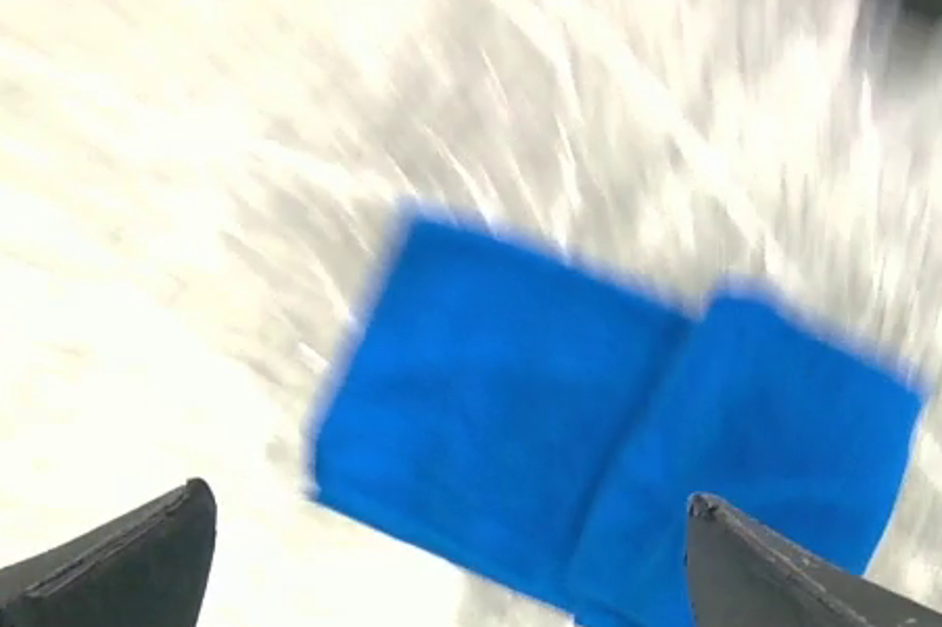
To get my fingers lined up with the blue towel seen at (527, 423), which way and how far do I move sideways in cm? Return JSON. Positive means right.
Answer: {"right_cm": 2.6}
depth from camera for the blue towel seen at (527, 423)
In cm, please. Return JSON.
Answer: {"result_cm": 38.1}
